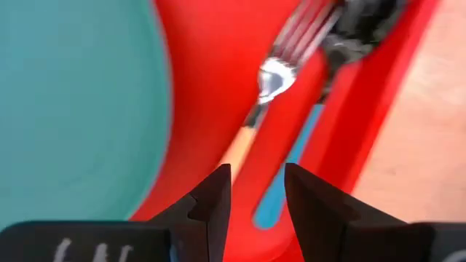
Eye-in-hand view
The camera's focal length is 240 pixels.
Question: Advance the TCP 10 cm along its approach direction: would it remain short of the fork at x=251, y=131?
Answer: No

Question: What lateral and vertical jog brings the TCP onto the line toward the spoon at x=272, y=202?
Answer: 2.1 cm right; 6.5 cm down

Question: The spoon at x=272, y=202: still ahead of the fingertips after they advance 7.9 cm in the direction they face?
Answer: No

